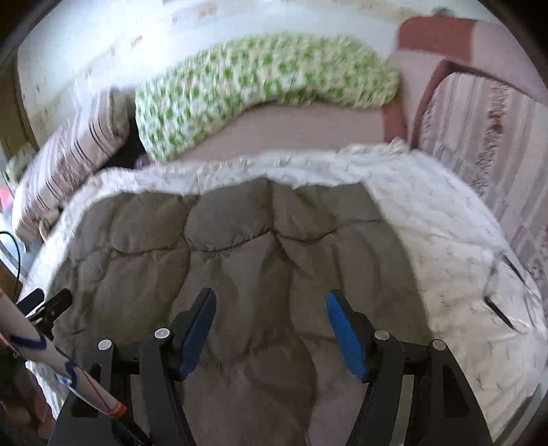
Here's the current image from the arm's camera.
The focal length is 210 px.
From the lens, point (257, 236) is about 19 centimeters away.
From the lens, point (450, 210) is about 31 centimeters away.
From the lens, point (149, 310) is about 15 centimeters away.
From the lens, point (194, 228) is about 21 centimeters away.
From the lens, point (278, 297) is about 16 centimeters away.
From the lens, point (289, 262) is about 18 centimeters away.
